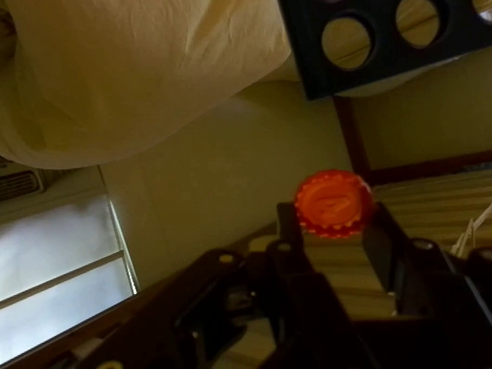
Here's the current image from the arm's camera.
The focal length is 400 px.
**Estimate the red disc's real width, not how big it looks in the image.
A) 3 cm
B) 6 cm**
A) 3 cm

**Compute the depth of the red disc in camera coordinates.
A) 40 cm
B) 15 cm
C) 24 cm**
B) 15 cm

